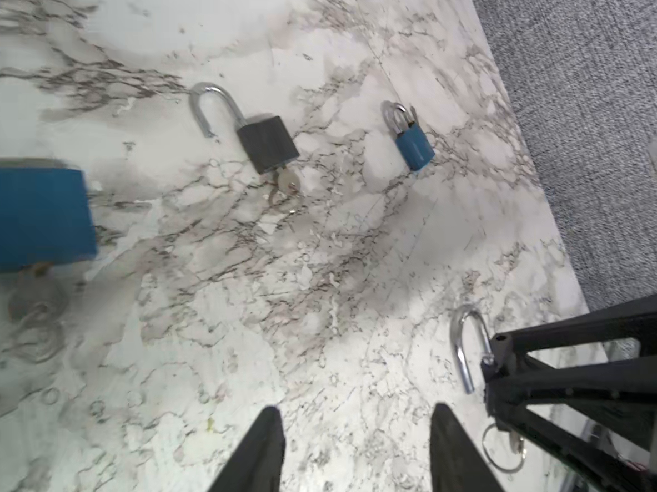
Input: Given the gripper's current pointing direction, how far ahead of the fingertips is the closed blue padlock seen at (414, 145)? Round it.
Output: Approx. 27 cm.
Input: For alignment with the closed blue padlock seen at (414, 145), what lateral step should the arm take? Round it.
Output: 6 cm right.
